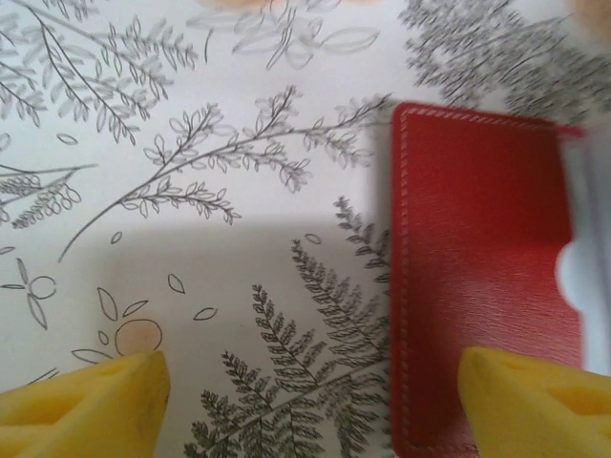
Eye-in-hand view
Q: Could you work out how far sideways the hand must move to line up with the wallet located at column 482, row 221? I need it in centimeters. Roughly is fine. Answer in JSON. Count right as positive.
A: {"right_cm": 5}
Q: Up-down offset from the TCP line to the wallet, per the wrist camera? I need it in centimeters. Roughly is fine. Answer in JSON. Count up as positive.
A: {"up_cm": 2}
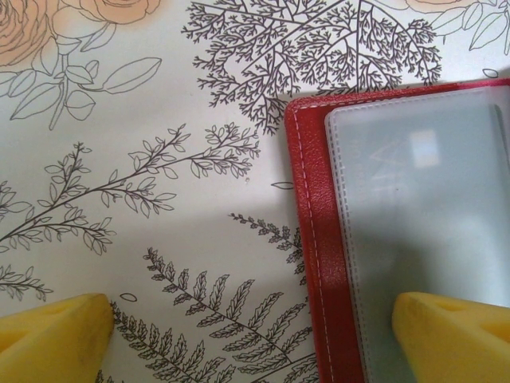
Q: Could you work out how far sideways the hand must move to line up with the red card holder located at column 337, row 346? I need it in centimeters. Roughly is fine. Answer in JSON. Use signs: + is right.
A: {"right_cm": 2}
